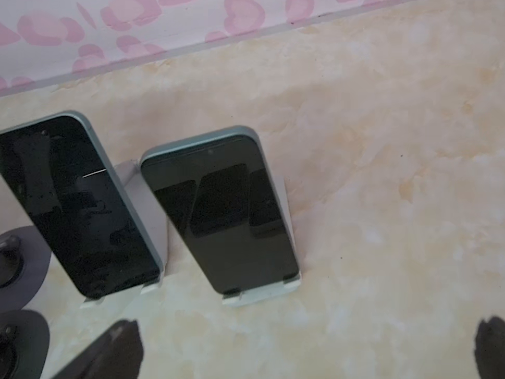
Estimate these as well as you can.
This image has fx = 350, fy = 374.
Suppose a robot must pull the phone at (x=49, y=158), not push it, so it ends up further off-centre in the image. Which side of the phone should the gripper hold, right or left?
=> left
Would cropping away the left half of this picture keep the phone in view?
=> no
